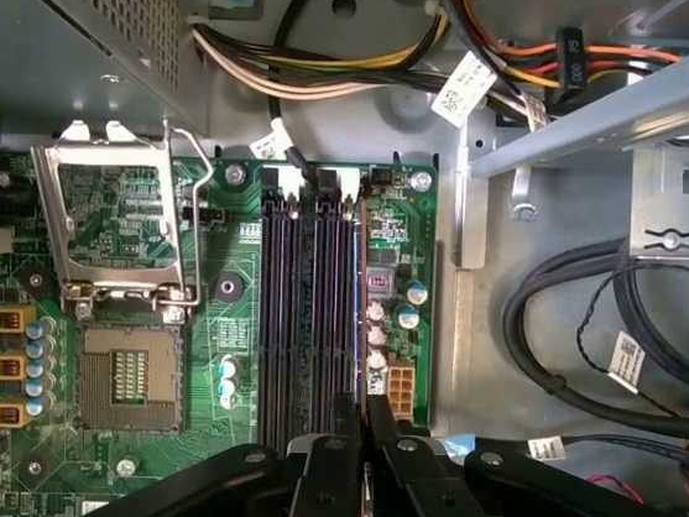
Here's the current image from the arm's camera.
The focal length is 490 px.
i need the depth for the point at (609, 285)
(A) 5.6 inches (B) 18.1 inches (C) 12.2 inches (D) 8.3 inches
(D)
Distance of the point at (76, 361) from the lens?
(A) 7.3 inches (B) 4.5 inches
(A)
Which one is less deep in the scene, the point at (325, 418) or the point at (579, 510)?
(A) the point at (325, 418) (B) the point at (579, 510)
(B)
